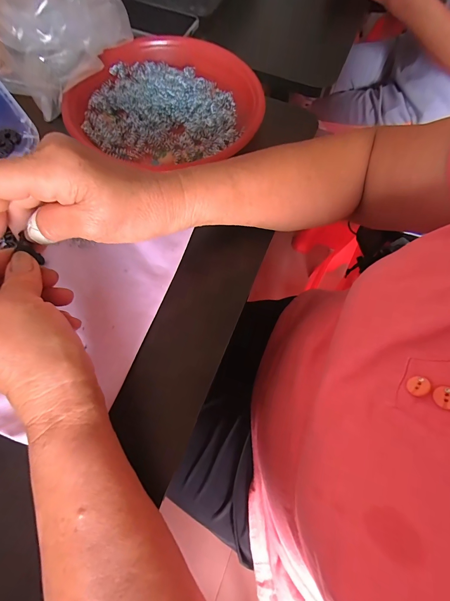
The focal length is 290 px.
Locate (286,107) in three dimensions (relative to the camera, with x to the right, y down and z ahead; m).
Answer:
(0.087, -0.272, 0.404)

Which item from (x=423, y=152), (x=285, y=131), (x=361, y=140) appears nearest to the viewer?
(x=423, y=152)

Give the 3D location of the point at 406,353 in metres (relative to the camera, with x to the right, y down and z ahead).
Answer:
(0.115, 0.034, 0.181)

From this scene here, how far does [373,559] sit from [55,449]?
177mm

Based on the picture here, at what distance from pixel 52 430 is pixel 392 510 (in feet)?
0.62

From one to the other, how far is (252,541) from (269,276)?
91.6cm

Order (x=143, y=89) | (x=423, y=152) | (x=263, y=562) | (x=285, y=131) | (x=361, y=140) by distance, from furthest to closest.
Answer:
(x=285, y=131), (x=143, y=89), (x=263, y=562), (x=361, y=140), (x=423, y=152)

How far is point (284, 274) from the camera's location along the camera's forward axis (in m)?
1.13

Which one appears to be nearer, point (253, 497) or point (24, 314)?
point (24, 314)

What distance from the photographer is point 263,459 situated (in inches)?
11.61

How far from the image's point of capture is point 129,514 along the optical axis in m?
0.17

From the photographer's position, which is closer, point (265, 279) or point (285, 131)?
point (285, 131)

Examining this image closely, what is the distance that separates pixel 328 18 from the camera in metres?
0.65

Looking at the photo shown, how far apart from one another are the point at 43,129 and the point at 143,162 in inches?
5.58

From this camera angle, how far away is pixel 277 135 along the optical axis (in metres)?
0.45

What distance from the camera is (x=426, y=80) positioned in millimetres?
585

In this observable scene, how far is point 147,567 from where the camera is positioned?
0.16m

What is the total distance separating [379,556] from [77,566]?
0.508 ft

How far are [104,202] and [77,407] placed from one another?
0.13 metres

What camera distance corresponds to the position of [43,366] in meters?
0.17

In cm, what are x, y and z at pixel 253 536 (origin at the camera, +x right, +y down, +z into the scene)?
(3.1, 25.2, 30.6)

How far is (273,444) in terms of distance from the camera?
0.28m

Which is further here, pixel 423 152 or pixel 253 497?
pixel 253 497
